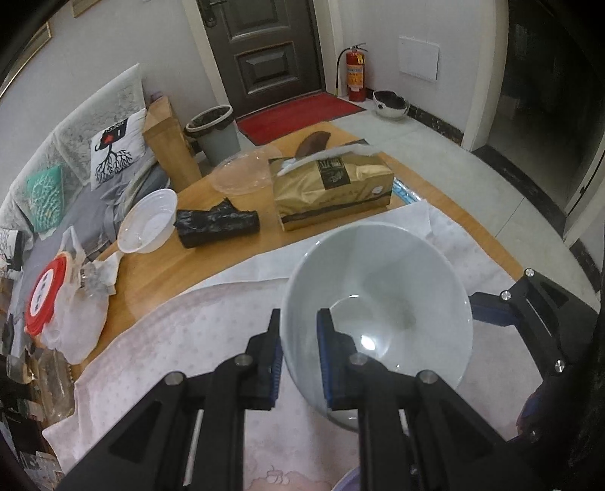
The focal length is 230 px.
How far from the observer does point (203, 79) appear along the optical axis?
3.485 ft

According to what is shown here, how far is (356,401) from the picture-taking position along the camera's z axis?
6.6 centimetres

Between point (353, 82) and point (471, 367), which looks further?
point (353, 82)

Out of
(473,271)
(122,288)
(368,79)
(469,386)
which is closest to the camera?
(469,386)

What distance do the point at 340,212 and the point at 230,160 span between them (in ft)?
0.918

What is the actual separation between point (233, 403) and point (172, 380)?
0.026m

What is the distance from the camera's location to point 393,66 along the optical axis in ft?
3.684

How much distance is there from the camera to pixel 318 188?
0.894ft

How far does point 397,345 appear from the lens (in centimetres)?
14.5

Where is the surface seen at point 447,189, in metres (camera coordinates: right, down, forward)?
(0.711, -0.321, 0.935)

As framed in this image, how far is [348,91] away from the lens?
1503 millimetres

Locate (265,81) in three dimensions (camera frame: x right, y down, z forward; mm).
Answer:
(-290, -1403, 1461)

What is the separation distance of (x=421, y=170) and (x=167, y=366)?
4.144 feet

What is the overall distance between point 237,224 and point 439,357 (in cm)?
28.2

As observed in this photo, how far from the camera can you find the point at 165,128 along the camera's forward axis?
62.6 cm

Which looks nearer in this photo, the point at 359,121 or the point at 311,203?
the point at 311,203

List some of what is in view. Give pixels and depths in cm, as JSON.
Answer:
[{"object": "white bowl", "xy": [382, 302], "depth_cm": 15.6}, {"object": "pink cloth", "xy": [188, 339], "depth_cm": 25.5}, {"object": "table", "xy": [241, 249], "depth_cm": 32.0}]

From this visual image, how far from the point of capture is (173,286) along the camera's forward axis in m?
0.304
